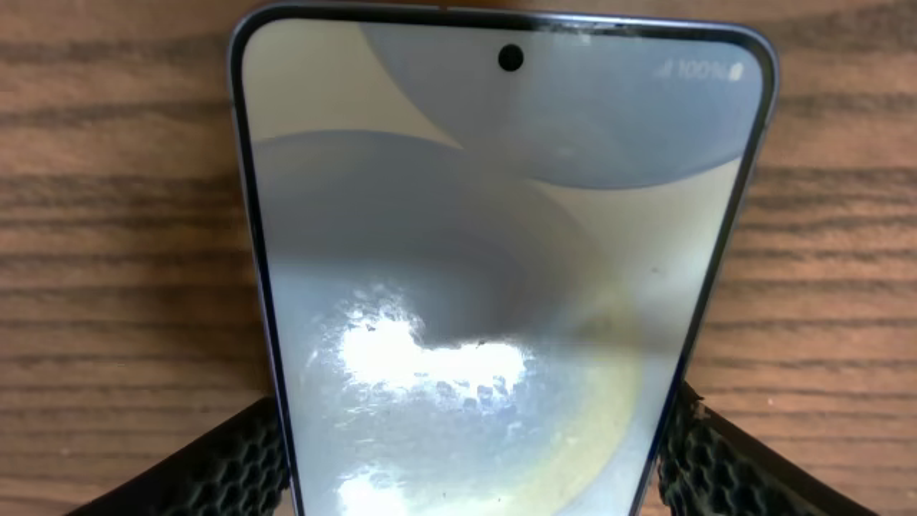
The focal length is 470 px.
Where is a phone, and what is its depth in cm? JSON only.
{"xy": [497, 156], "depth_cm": 7.2}
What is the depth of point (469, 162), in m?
0.072
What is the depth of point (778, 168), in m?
0.078
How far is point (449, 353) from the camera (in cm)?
8.7
